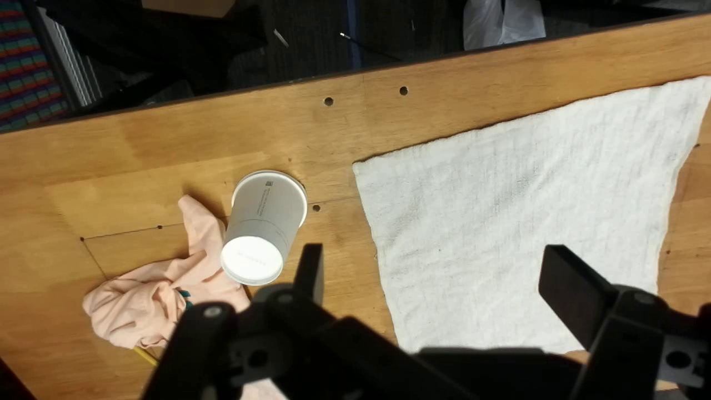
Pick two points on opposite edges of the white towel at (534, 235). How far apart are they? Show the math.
True size ≈ 36.8 cm
Endpoints: (380, 274), (670, 202)
Size in the image = √((670 - 380)² + (274 - 202)²) = 299 px
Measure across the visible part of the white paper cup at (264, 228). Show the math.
True size ≈ 6.8 cm
Endpoints: (229, 221), (295, 234)
Size in the image = √((295 - 229)² + (234 - 221)²) = 67 px
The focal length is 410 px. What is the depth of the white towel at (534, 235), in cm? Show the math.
Distance from the camera = focal length · true size / size in the image = 410 · 36.8 / 299 = 50.5 cm
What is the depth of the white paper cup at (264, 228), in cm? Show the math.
Distance from the camera = focal length · true size / size in the image = 410 · 6.8 / 67 = 41.6 cm
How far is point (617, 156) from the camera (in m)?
0.47
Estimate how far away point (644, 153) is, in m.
0.47
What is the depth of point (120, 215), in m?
0.50
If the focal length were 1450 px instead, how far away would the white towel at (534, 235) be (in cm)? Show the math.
Distance from the camera = focal length · true size / size in the image = 1450 · 36.8 / 299 = 178.5 cm
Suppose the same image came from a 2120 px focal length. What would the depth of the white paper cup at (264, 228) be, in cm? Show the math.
Distance from the camera = focal length · true size / size in the image = 2120 · 6.8 / 67 = 215.2 cm
